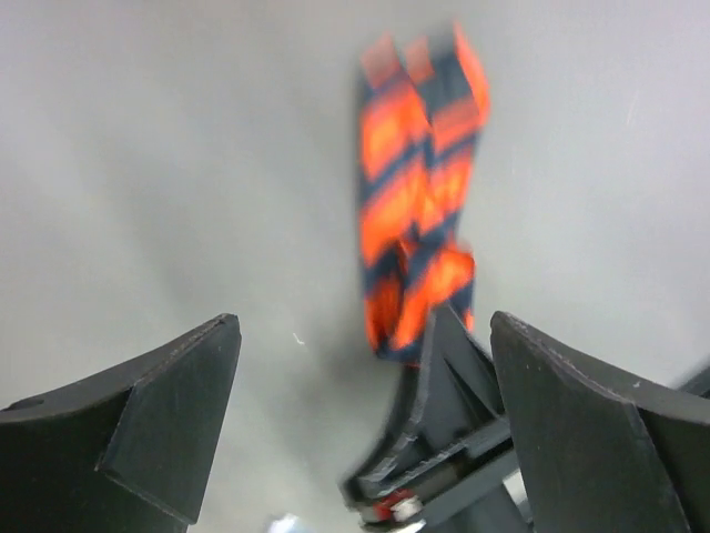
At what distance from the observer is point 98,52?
0.26 metres

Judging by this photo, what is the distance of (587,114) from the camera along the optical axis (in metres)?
0.34

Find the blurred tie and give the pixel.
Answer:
[421, 222]

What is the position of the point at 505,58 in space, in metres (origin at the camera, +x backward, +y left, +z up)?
(-0.317, -0.107, 0.154)

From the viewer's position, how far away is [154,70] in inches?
10.44

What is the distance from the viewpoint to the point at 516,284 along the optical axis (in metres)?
0.34

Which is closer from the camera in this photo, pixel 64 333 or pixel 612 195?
pixel 64 333

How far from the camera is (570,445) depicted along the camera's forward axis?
0.09 metres

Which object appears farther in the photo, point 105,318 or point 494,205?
point 494,205

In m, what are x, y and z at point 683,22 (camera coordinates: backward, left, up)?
(-0.348, -0.262, 0.198)

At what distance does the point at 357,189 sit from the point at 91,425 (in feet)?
0.82

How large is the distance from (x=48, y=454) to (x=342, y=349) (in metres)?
0.26

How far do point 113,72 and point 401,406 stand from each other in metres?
0.27

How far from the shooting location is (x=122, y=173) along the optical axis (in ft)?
0.88

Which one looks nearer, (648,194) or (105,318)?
(105,318)

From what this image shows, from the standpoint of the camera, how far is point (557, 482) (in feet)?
0.32

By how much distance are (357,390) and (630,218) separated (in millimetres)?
268

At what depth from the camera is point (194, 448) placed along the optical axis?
11.2 cm
